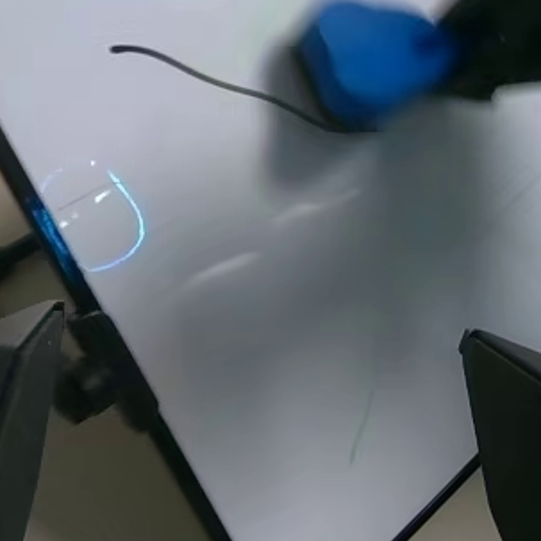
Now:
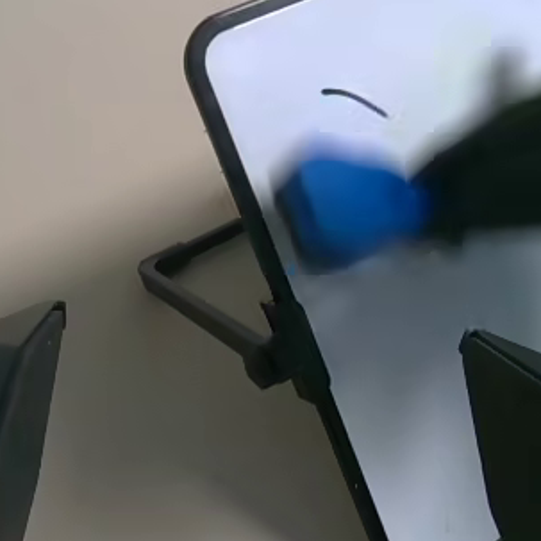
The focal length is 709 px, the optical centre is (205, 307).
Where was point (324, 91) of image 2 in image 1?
[113, 49]
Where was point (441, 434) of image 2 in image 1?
[305, 444]
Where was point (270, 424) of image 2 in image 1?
[118, 448]
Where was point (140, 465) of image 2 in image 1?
out of view
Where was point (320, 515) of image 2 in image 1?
out of view
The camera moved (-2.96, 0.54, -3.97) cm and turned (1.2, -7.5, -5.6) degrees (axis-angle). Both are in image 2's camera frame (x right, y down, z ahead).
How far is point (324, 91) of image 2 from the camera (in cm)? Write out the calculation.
Same point in image 1: (113, 49)
Lens distortion: small
Without the rotation = (113, 49) rotated by (-1.2, 7.5, 5.6) degrees = (231, 64)
Parallax in x = 231 - 324 = -93 px
Pixels from centre = 231 - 205 = 26 px
Depth = (focal length * move right - pixels from centre * move ahead) / parallax = (709 * (-2.96) - 26 * (-3.97)) / (-93) = (-2098.64 - (-103.22)) / (-93) = -1995.42 / (-93) = 21.5 cm
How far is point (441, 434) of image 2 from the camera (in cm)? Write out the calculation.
Same point in image 1: (305, 444)
Lens distortion: small
Without the rotation = (305, 444) rotated by (-1.2, 7.5, 5.6) degrees = (387, 477)
Parallax in x = 387 - 441 = -54 px
Pixels from centre = 387 - 205 = 182 px
Depth = (focal length * move right - pixels from centre * move ahead) / parallax = (709 * (-2.96) - 182 * (-3.97)) / (-54) = (-2098.64 - (-722.54)) / (-54) = -1376.1 / (-54) = 25.5 cm
